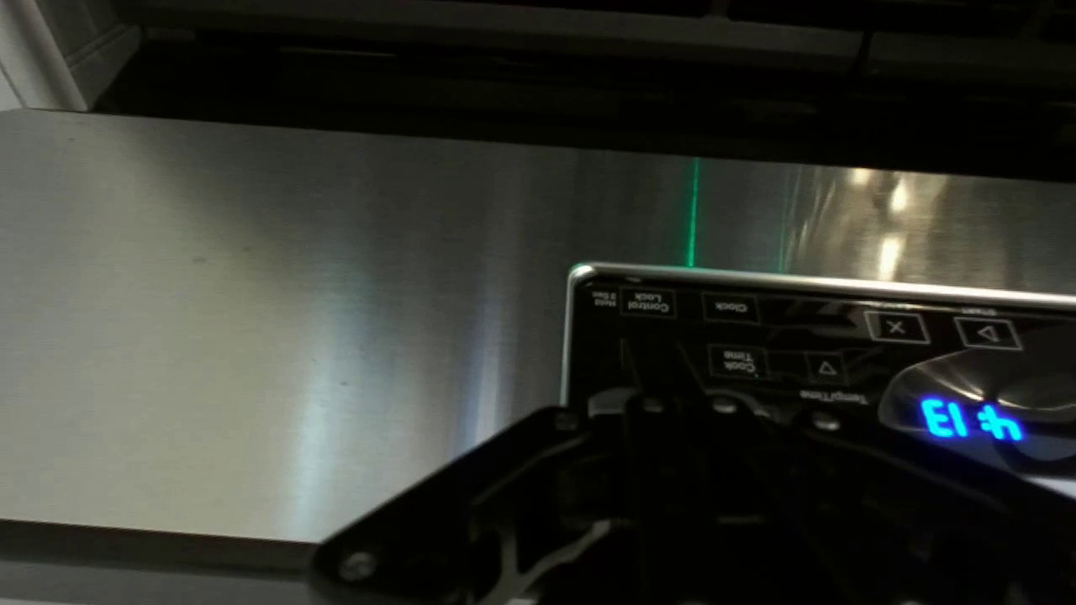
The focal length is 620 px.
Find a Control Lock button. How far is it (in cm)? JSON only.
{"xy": [647, 303], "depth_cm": 20.5}
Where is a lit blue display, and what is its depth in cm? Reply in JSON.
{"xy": [970, 418], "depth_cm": 18.6}
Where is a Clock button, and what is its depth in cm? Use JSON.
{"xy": [730, 309], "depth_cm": 20.5}
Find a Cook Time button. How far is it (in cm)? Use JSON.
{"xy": [738, 361], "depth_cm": 19.3}
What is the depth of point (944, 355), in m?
0.20
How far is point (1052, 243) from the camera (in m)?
0.23
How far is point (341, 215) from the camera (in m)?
0.22
